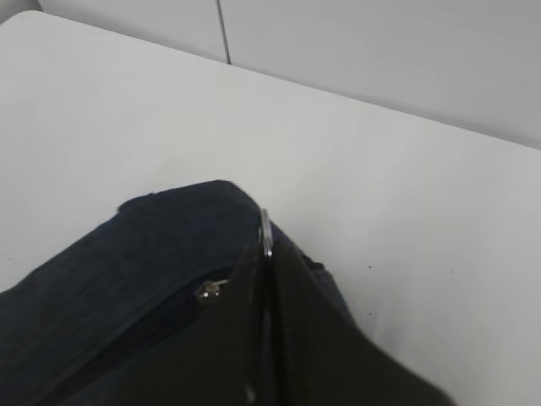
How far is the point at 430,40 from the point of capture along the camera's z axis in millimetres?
400

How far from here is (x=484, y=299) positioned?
1.080 feet

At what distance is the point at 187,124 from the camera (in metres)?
0.495

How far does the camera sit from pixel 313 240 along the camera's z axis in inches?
14.96

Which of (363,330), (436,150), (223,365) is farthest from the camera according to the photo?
(436,150)

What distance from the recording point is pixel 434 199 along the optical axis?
15.44 inches

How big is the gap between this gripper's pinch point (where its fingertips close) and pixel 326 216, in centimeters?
27.8

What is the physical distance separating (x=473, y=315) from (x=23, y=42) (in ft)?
2.281

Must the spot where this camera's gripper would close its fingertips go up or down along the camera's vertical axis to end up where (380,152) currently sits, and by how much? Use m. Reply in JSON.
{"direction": "up", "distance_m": 0.062}

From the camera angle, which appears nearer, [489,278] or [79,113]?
[489,278]

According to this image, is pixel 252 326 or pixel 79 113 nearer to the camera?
pixel 252 326

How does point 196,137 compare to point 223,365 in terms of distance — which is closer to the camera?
point 223,365

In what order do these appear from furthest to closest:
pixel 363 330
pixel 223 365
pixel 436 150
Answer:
1. pixel 436 150
2. pixel 363 330
3. pixel 223 365

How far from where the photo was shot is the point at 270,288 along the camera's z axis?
106mm

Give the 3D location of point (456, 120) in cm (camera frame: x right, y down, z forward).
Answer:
(19.9, -7.3, 45.2)

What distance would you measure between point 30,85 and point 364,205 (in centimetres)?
48.2

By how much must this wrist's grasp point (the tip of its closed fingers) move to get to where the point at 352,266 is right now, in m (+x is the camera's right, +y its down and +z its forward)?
(0.070, 0.042, 0.239)

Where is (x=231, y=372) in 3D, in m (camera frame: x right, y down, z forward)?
(-0.006, 0.028, 0.064)

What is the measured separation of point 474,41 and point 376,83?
11.0 centimetres

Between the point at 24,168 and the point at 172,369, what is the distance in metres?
0.494

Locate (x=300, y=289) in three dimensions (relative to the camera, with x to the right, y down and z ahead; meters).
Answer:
(0.006, 0.023, 0.092)

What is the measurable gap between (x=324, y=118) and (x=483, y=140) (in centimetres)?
16.8

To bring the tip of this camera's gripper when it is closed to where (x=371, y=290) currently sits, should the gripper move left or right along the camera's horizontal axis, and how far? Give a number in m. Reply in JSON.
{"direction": "right", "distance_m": 0.083}

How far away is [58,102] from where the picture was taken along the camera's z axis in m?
0.546

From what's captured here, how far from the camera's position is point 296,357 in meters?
0.069

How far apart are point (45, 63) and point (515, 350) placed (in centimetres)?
65.6

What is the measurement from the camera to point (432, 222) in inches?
14.85
